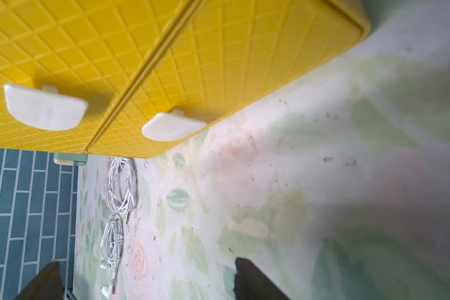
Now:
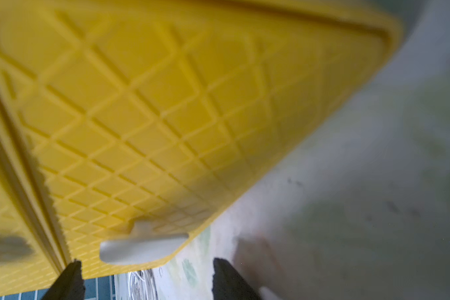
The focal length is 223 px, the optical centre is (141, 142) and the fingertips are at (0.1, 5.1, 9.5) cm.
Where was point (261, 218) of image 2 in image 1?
[252, 122]
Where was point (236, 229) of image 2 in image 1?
[231, 129]
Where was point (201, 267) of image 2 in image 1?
[191, 156]
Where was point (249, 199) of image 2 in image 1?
[248, 110]
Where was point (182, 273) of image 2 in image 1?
[171, 162]
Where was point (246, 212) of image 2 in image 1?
[243, 118]
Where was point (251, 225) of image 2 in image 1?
[244, 126]
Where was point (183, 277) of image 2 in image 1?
[171, 164]
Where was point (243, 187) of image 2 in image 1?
[251, 100]
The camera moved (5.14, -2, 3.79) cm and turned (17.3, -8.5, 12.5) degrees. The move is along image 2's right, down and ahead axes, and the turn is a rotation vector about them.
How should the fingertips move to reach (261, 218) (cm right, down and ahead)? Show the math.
Match in image 1: (252, 122)
Lens distortion: small, but non-square pixels can throw off triangulation
Depth ≈ 7.7 cm
Right of the camera ≈ 4.1 cm
Down from the camera ≈ 2.4 cm
From the fingertips = (right, down, depth) - fingertips = (4.1, 2.4, 7.7) - (0.1, 5.1, 9.5) = (4.0, -2.7, -1.8) cm
Between the fingers? no
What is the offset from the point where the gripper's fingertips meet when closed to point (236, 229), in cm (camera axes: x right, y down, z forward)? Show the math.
Match in image 1: (231, 129)
Lens distortion: small, but non-square pixels can throw off triangulation
Depth ≈ 8.9 cm
Right of the camera ≈ 3.8 cm
Down from the camera ≈ 3.2 cm
From the fingertips = (right, down, depth) - fingertips = (3.8, 3.2, 8.9) - (0.1, 5.1, 9.5) = (3.7, -1.9, -0.6) cm
Between the fingers? no
